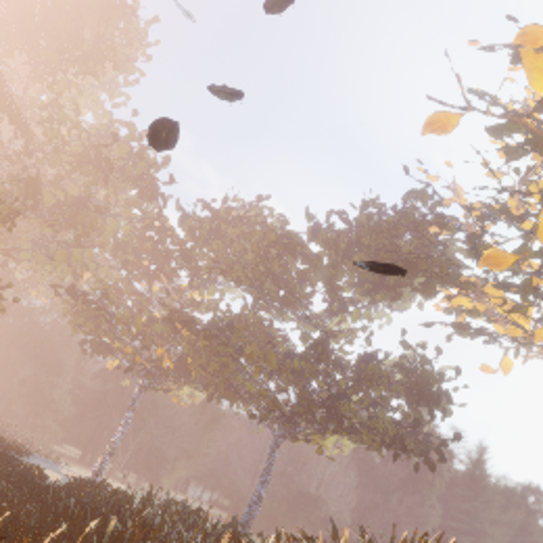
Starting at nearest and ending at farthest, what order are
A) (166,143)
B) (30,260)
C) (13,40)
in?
(166,143) → (13,40) → (30,260)

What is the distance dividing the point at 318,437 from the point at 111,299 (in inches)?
582

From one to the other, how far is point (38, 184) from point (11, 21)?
12980 millimetres

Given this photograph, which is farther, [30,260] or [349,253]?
[30,260]

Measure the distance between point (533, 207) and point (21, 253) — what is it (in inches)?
1143

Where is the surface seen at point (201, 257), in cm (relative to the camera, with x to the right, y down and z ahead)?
(-473, -106, 4504)

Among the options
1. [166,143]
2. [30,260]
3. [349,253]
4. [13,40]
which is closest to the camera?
[166,143]

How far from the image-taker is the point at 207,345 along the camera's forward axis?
34206 mm

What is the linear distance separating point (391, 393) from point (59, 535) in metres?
22.7

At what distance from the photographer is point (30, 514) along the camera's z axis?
14238mm

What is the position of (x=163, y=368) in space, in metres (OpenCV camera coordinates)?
(-6.75, 5.95, 42.21)

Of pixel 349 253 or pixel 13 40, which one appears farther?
pixel 13 40

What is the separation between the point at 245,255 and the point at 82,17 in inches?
734

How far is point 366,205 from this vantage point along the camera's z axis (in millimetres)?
35865

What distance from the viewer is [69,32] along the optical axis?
3772 cm

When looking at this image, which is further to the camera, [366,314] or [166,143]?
[366,314]

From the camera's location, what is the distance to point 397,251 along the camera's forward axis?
106 feet

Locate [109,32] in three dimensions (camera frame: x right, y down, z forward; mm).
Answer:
(-9640, -14343, 39051)

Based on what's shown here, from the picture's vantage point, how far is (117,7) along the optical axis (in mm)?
38367

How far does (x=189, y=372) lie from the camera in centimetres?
4173

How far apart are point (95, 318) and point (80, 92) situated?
14.2 metres

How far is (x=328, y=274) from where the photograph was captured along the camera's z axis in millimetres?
34096

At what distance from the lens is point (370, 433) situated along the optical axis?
33.2 metres
